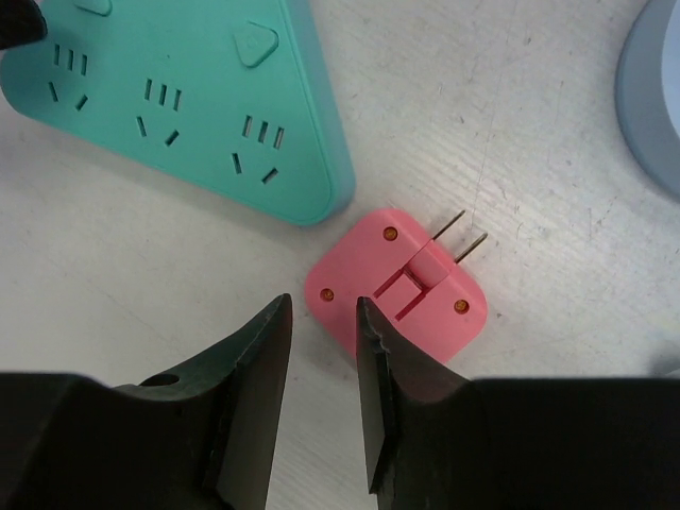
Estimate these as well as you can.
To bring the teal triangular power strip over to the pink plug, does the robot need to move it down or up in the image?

down

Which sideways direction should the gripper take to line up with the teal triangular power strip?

left

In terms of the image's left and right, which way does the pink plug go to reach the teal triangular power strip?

left

